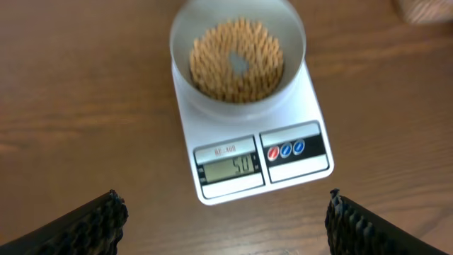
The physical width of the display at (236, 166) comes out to 1.9 cm.
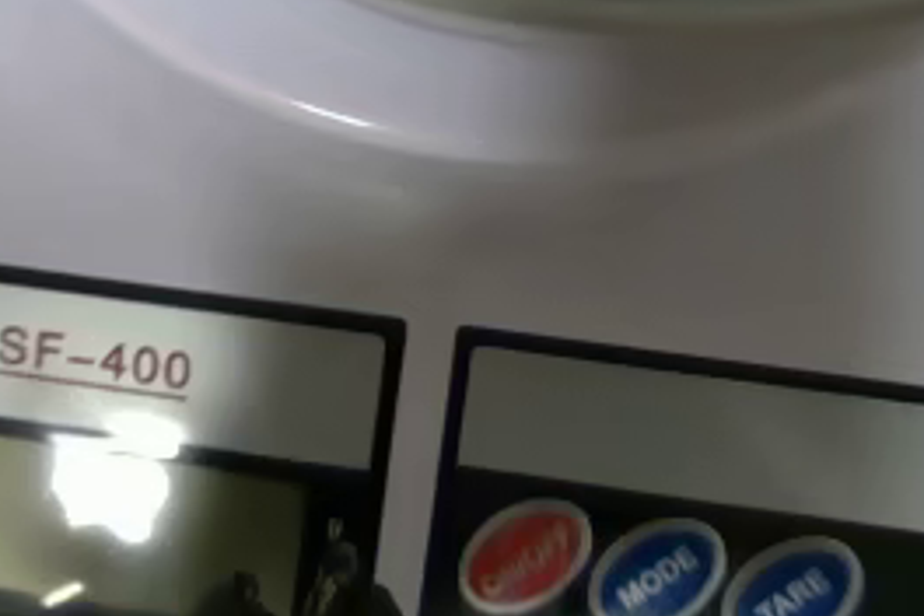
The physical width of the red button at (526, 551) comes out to 1.3 cm.
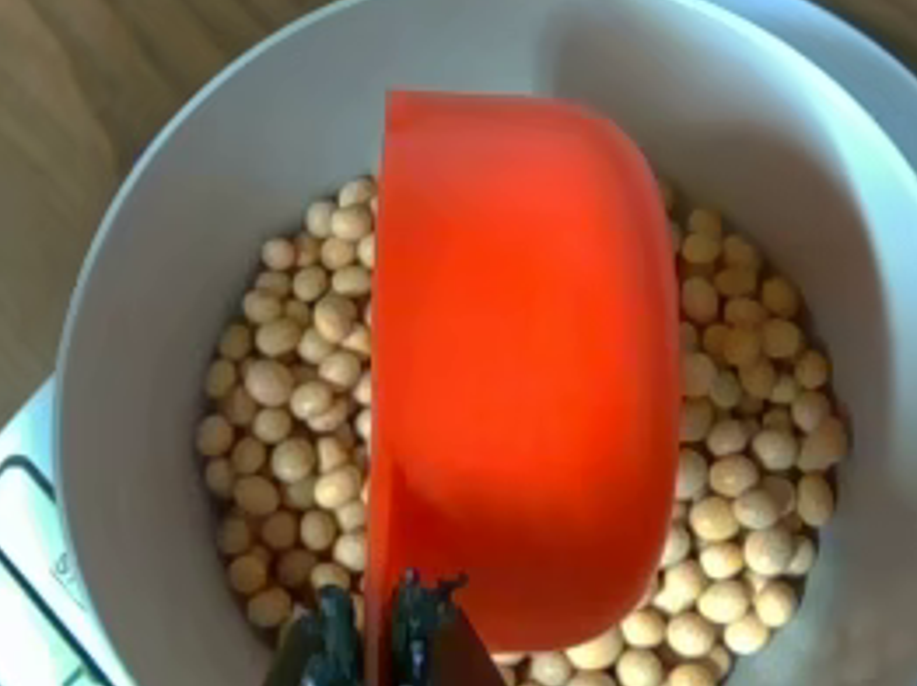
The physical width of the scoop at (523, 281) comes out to 2.9 cm.
